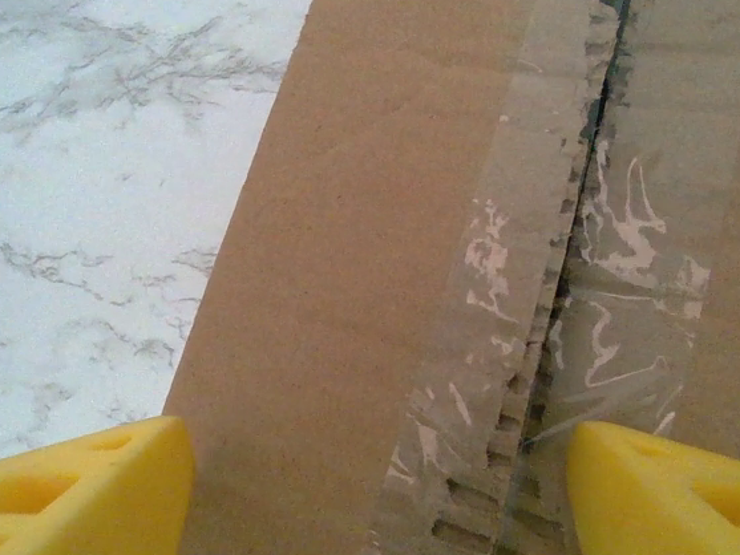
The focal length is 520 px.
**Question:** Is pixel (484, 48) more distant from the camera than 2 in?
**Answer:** Yes.

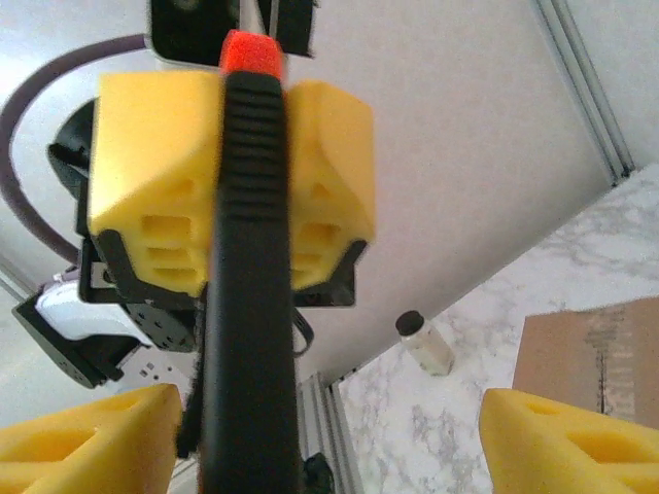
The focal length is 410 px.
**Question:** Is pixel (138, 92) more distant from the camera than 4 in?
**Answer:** No.

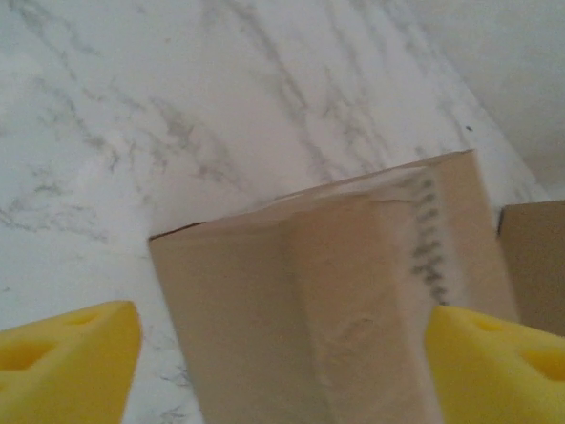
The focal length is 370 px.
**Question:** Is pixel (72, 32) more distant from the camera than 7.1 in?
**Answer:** Yes.

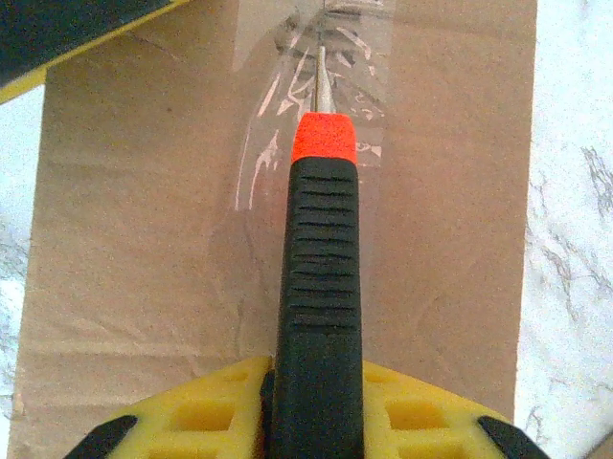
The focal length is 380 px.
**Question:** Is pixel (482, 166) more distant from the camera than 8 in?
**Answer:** No.

